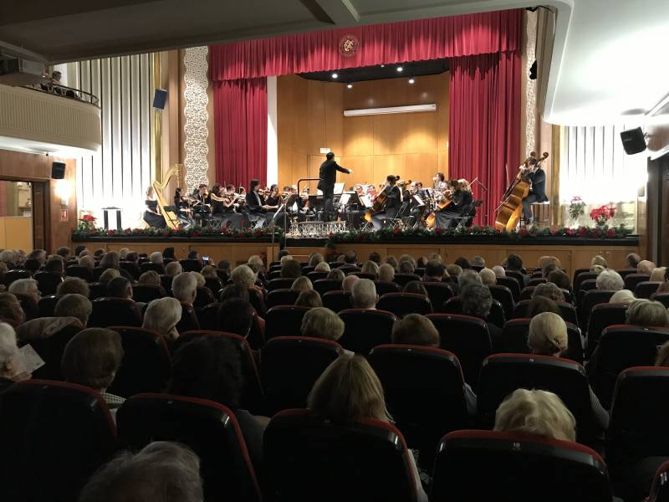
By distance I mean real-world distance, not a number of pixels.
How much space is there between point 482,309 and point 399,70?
14.9 m

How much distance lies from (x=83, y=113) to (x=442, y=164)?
410 inches

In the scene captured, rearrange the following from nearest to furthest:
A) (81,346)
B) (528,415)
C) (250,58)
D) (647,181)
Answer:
(528,415)
(81,346)
(647,181)
(250,58)

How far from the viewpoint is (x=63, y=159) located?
13695 mm

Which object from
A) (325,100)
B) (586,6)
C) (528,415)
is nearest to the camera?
(528,415)

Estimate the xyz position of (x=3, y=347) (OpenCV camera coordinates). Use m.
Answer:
(-1.28, 0.37, 2.26)

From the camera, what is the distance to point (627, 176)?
12977 mm

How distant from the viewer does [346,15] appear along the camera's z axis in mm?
4723

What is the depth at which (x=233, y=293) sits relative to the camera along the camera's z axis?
4.06 metres

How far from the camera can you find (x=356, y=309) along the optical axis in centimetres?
371

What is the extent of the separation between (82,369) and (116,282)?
226 cm

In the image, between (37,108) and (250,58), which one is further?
(250,58)

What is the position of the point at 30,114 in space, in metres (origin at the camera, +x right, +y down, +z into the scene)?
(-5.50, -2.48, 10.60)

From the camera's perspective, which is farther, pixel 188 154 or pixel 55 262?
pixel 188 154

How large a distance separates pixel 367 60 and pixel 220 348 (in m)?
13.7

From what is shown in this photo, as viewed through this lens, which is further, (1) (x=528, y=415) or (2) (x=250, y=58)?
(2) (x=250, y=58)

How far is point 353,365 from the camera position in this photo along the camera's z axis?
1656 millimetres

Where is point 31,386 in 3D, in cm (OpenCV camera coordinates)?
(-90, 40, 174)

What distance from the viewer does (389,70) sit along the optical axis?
17766mm

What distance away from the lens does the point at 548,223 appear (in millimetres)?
13430

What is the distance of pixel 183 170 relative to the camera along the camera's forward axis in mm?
15891

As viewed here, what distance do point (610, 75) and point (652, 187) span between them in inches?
126

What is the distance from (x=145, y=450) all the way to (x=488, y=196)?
46.6 ft
